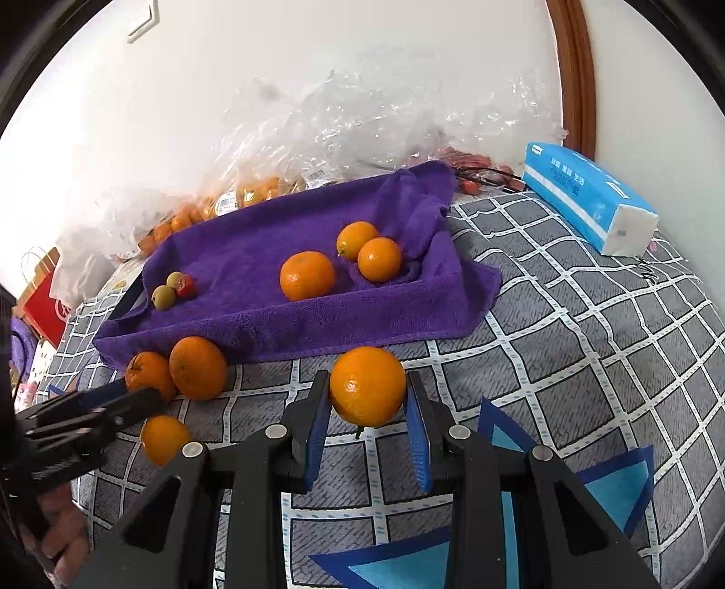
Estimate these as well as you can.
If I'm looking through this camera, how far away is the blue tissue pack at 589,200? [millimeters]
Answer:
178 millimeters
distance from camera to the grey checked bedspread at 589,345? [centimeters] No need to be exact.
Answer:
12 centimeters
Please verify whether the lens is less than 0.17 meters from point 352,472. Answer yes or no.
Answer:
Yes
